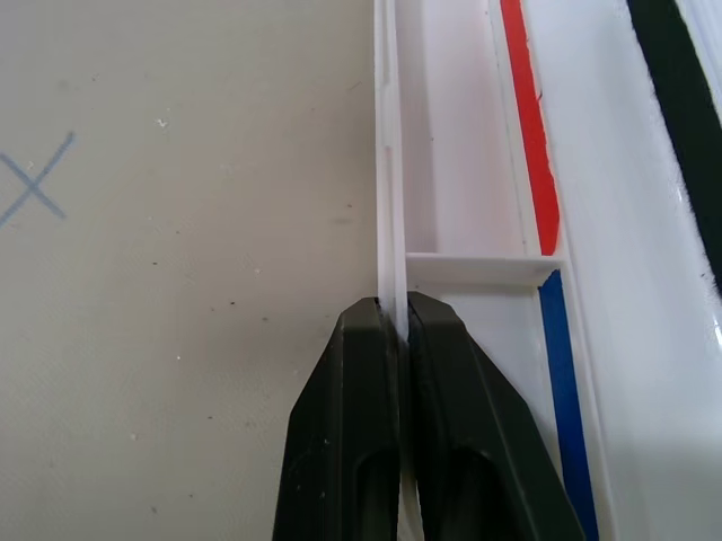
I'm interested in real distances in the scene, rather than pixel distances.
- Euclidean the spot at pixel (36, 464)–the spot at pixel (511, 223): 12.0 centimeters.
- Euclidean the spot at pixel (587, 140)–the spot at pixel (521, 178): 2.0 centimeters.
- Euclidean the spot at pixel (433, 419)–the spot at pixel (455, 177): 7.1 centimeters.
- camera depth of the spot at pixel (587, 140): 11.4 centimeters.
